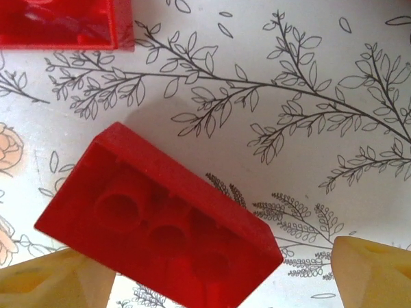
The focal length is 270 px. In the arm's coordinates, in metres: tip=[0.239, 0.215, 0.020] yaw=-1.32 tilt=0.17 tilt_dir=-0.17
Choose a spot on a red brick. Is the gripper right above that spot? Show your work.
Red brick: pixel (157, 239)
Going straight down, the gripper lands at: (224, 251)
Error right in the image ≈ -0.020 m
Error up in the image ≈ 0.013 m
Image right, in the arm's axes = (cos(yaw), sin(yaw)) = (cos(-1.32), sin(-1.32)) = (0.248, -0.969)
Image up, in the arm's axes = (-sin(yaw), cos(yaw)) = (0.969, 0.248)
Move = error right · image right + error up · image up = -0.020 · (0.248, -0.969) + 0.013 · (0.969, 0.248) = (0.008, 0.023) m
New position = tip + move = (0.239, 0.215) + (0.008, 0.023) = (0.247, 0.238) m
Length of the move = √(0.008² + 0.023²) = 0.024 m
Lined up (within 0.02 m)? 0.024 ≥ 0.02, so no
